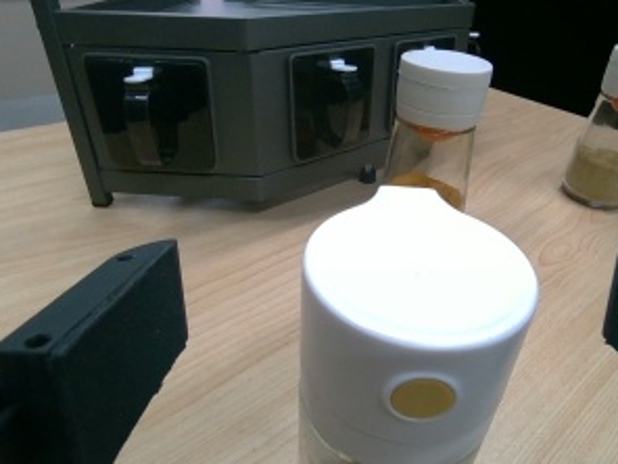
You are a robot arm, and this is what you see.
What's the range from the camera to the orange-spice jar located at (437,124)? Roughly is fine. The camera is 0.28 m from the orange-spice jar located at (437,124).
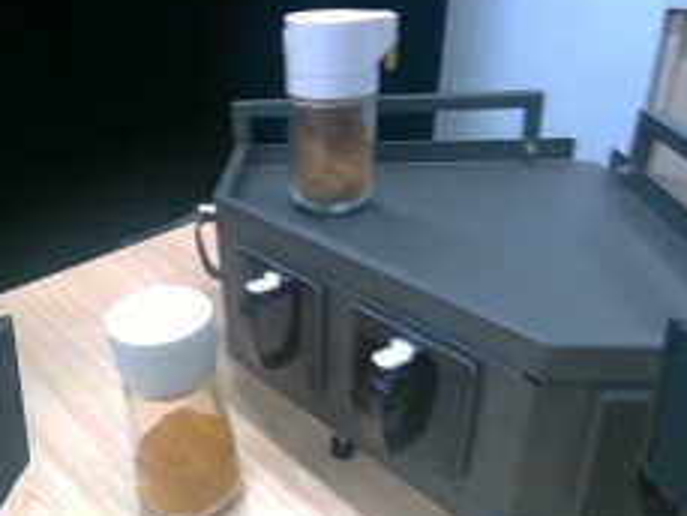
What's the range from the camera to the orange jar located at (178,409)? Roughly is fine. The camera is 0.35 m from the orange jar located at (178,409).
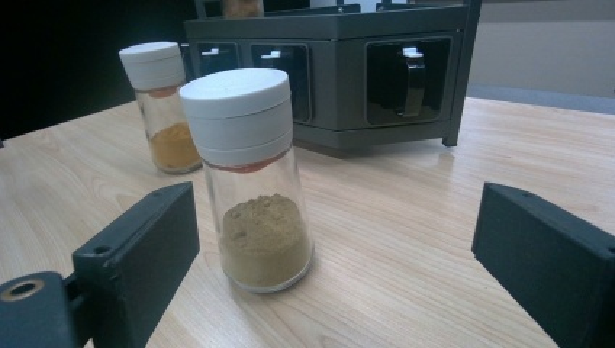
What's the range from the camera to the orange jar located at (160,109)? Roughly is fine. The camera is 0.36 m from the orange jar located at (160,109).
